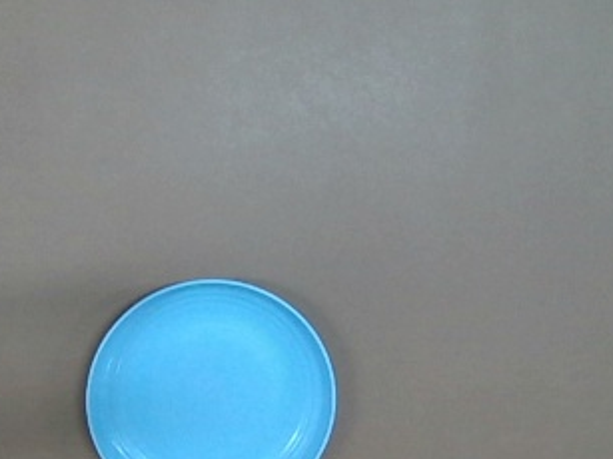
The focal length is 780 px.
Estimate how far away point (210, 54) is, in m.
0.586
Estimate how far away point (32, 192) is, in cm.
59.8
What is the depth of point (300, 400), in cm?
63.0
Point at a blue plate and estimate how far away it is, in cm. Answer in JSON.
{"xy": [210, 398], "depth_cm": 62.8}
